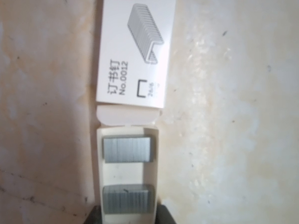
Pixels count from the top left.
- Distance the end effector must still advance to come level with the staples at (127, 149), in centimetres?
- 0.6 cm
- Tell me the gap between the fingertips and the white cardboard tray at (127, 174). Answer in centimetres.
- 2.5 cm
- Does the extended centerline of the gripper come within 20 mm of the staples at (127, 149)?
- No
